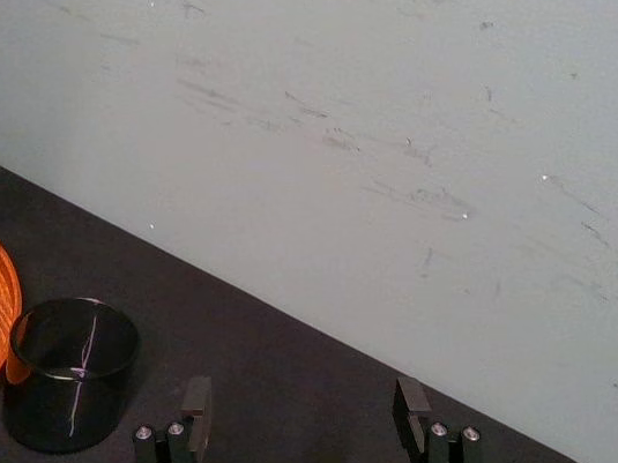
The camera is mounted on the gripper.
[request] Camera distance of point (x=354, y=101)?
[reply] 36.7 centimeters
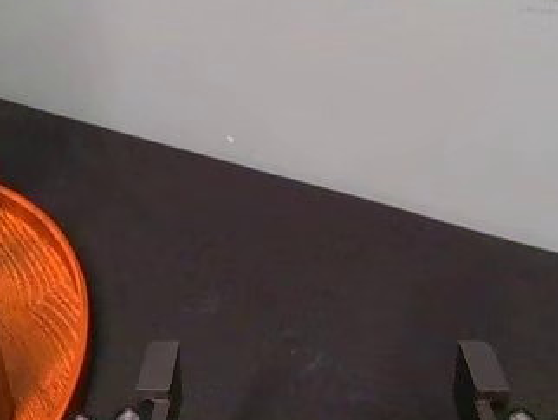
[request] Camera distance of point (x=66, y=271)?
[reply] 38.1 centimeters
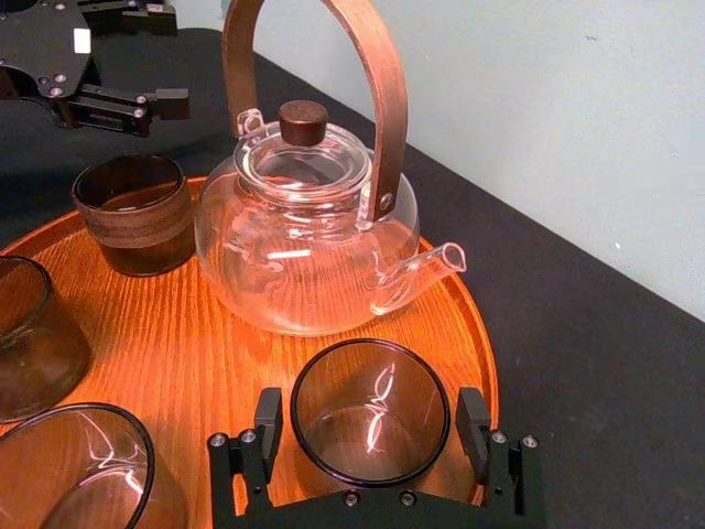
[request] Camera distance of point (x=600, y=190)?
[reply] 33.3 centimeters
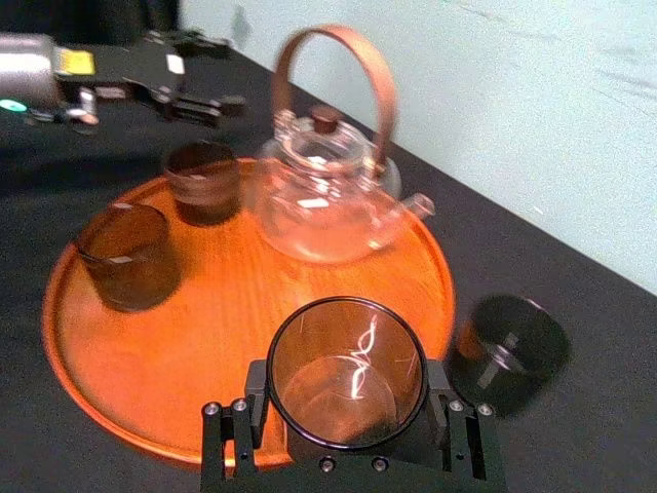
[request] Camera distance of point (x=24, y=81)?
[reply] 31.5 centimeters
